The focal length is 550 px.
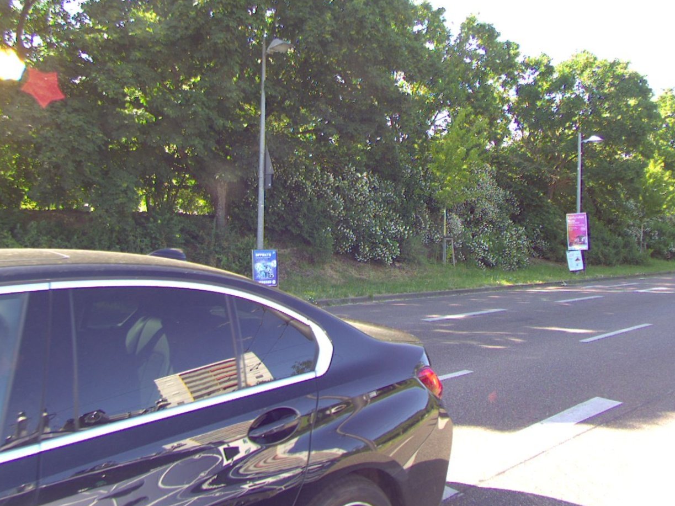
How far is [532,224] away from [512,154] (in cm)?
391

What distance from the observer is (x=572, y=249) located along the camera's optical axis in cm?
2623

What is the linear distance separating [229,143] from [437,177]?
44.6 feet

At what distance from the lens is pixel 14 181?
54.0ft

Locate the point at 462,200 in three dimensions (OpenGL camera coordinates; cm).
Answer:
(490, 206, -2263)

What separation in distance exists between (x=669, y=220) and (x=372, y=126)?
37.5m

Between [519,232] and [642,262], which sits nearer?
[519,232]

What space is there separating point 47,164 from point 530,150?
26724 mm

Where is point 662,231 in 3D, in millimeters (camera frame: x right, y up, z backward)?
(23921, 1605, -44007)

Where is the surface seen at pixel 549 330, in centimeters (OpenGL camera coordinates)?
(367, -129, -1016)

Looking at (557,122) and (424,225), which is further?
(557,122)

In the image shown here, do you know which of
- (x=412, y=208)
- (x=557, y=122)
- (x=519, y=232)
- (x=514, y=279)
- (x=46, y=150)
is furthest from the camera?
(x=557, y=122)

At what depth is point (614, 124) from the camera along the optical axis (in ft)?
94.7

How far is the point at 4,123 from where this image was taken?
1104 cm

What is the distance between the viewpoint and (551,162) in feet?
103

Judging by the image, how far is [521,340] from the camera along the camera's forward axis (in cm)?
902

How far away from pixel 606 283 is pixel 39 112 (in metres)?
20.2

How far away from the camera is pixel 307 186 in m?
19.6

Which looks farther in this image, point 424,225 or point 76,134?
point 424,225

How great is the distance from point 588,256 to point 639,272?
3959 millimetres

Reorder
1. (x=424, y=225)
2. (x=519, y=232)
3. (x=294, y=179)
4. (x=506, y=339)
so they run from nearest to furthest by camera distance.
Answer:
(x=506, y=339) < (x=294, y=179) < (x=424, y=225) < (x=519, y=232)

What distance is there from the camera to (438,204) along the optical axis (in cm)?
2568

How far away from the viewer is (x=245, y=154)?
14290mm
